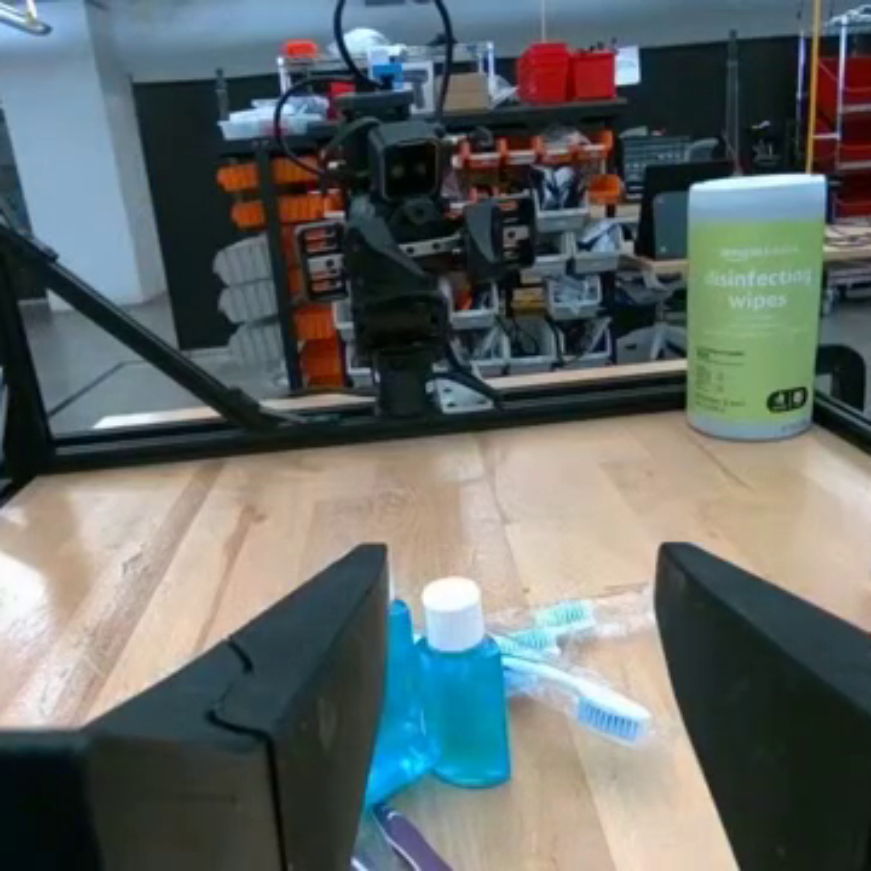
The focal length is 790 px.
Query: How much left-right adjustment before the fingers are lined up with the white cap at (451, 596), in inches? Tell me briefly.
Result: I'd say 0.3 inches left.
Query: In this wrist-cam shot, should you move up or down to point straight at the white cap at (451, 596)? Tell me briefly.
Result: I'd say down.
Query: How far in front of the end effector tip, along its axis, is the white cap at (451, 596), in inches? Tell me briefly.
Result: 6.5 inches along the approach axis.
